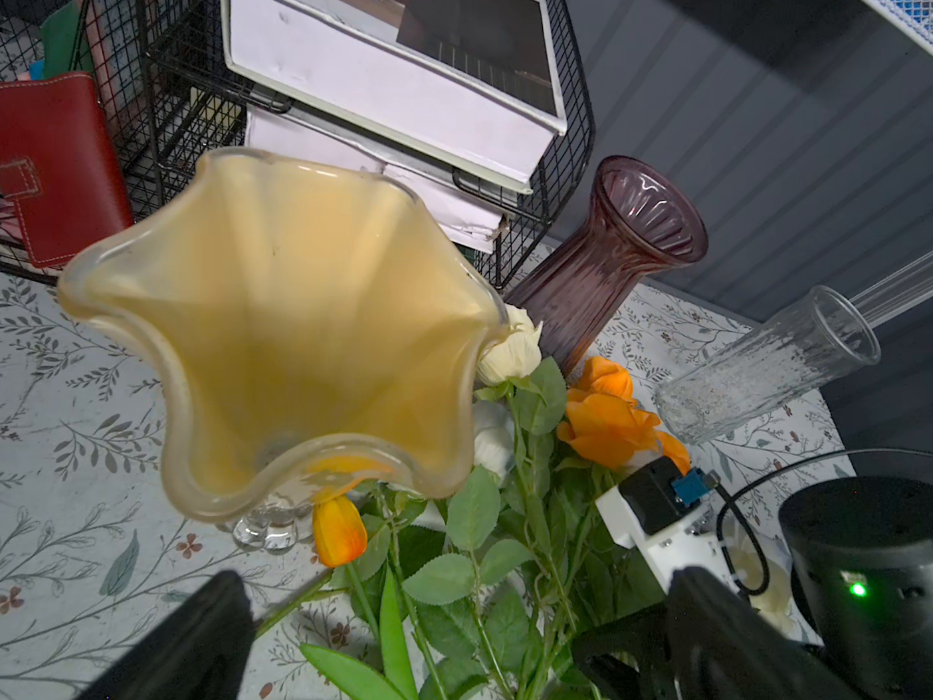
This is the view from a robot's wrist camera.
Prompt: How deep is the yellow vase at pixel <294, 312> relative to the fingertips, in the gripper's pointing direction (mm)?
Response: 149 millimeters.

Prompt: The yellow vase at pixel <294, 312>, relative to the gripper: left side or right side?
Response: Left.

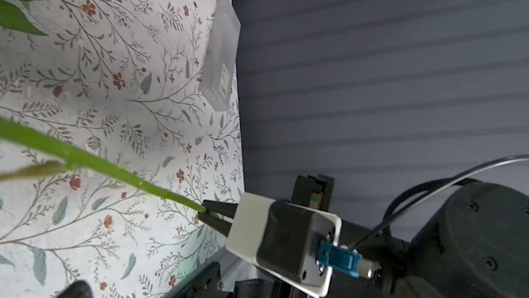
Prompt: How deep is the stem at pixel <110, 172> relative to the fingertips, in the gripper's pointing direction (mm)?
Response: 204 millimeters.

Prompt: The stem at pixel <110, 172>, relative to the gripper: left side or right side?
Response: Left.

